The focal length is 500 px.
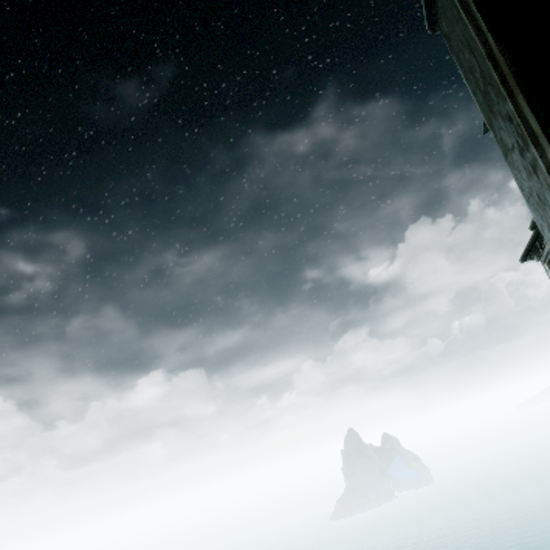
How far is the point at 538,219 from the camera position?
1.14 metres

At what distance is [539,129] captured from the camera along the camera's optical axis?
953 millimetres

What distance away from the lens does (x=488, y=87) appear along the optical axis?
1116 millimetres

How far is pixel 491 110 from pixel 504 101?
132 mm

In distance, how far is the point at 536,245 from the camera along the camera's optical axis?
20262mm

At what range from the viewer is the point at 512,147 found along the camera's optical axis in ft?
3.69

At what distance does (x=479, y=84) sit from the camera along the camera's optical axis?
1185mm

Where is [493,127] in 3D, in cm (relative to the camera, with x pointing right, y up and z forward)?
(50, 32, 122)

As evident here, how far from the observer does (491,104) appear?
3.76 ft

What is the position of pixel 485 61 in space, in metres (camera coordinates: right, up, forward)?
(0.41, 0.41, 1.06)

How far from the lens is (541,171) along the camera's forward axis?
977mm

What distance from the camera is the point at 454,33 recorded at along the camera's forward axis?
123cm

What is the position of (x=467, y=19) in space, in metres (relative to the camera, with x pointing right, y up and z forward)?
(0.38, 0.49, 1.08)

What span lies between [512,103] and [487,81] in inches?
5.3
